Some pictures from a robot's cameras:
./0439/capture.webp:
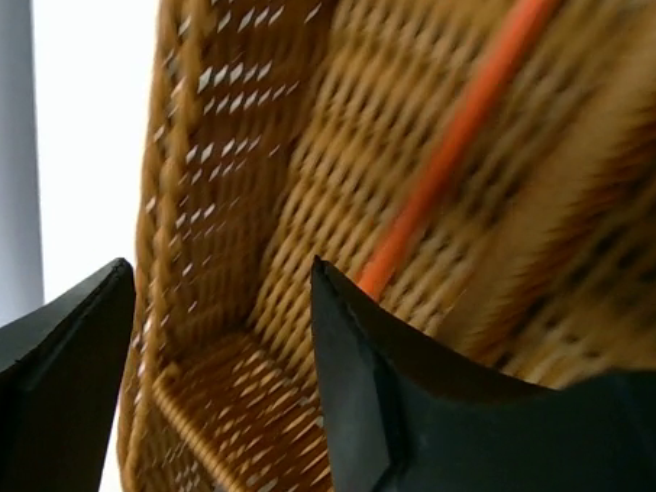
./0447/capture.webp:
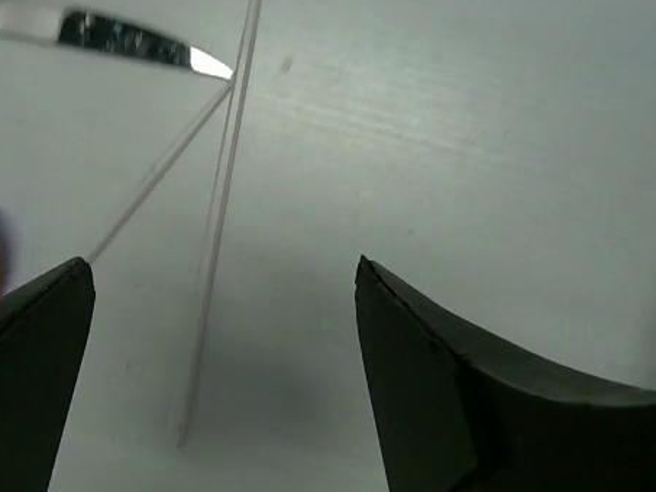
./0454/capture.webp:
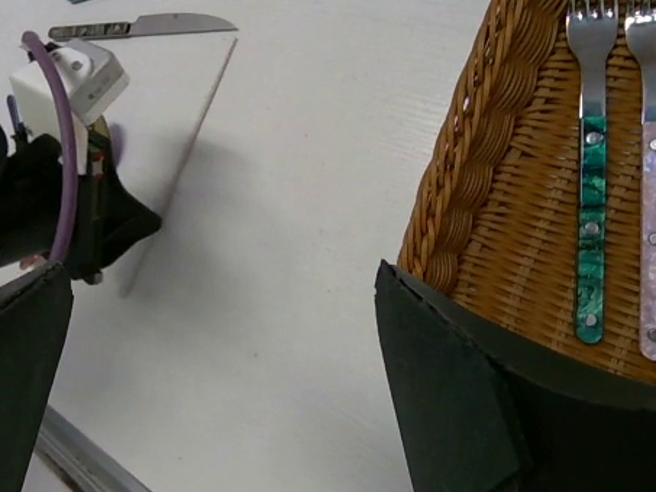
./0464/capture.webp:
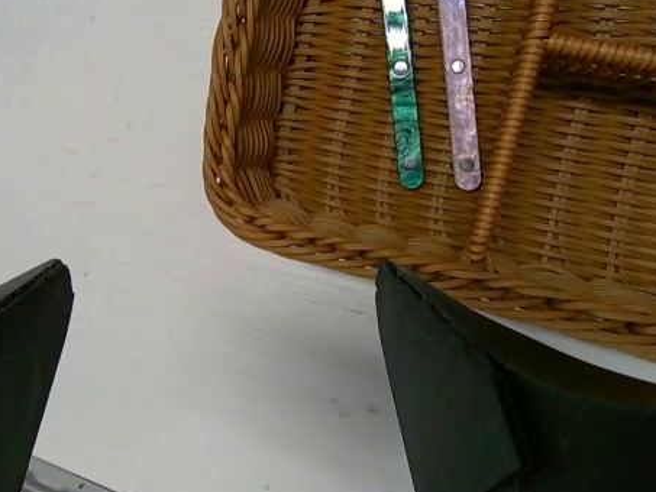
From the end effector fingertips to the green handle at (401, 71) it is 17 cm.
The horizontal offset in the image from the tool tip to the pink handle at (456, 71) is 10 cm to the right.
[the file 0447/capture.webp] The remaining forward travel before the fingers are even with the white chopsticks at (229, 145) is 10 cm.
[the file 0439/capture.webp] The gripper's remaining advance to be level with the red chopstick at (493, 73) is 4 cm.
